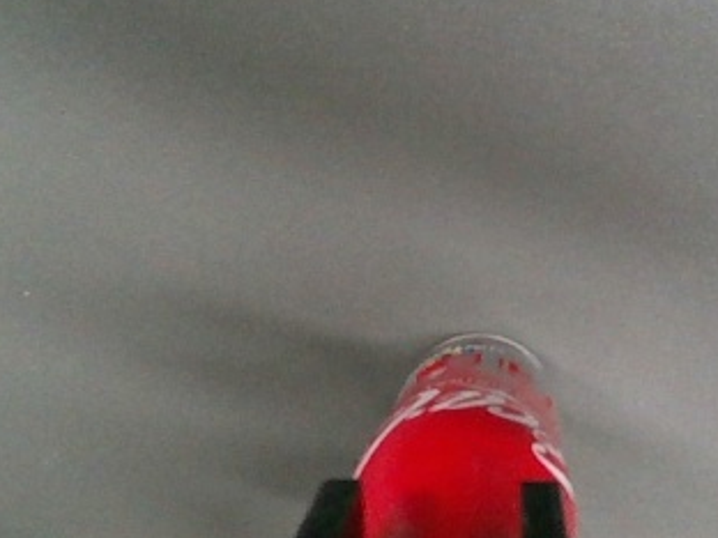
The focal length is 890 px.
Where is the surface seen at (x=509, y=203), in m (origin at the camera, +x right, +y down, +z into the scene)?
(0.051, -0.022, 0.297)

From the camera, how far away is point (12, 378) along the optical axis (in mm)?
320

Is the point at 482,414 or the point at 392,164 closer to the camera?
the point at 482,414

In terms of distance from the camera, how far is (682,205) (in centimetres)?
29.0

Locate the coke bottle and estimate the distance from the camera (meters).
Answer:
[456,479], 0.165 meters

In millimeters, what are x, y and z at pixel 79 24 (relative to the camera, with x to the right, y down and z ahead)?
(-93, -83, 309)

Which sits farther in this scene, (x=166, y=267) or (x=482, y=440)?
(x=166, y=267)

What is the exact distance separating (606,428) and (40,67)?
0.228m

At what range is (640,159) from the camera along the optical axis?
0.954 feet

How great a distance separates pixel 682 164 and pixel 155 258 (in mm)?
182

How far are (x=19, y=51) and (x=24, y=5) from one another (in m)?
0.016

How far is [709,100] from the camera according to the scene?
286mm

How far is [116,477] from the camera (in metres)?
0.319

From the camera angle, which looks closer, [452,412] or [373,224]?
[452,412]

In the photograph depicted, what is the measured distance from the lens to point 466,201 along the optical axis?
0.980ft

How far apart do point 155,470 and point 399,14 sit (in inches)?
6.91

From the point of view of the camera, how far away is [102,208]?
31.3 cm

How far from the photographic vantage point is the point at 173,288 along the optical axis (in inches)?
12.29
